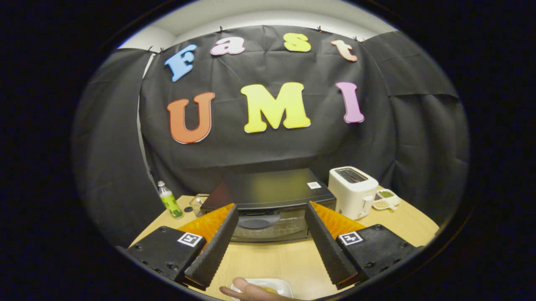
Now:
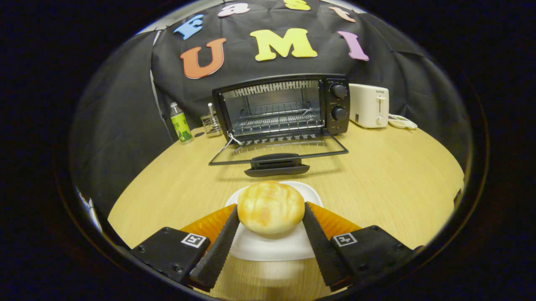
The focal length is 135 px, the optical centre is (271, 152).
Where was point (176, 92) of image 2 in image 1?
[163, 153]
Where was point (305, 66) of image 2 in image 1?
[296, 140]
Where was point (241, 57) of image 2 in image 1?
[229, 125]
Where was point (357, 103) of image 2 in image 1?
[345, 201]
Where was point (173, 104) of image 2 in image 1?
[160, 183]
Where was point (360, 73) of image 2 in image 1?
[352, 139]
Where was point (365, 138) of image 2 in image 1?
hidden
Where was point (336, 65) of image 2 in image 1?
[329, 136]
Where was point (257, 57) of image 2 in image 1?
[246, 128]
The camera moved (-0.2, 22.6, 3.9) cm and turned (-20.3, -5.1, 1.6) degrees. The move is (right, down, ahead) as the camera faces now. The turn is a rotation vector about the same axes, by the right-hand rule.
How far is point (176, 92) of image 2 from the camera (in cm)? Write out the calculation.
In image 1: (163, 153)
Lens distortion: too large to triangulate
Depth by eye ≈ 59.1 cm
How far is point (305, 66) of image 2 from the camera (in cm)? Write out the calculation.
In image 1: (296, 140)
Lens distortion: too large to triangulate
Depth by eye ≈ 56.2 cm
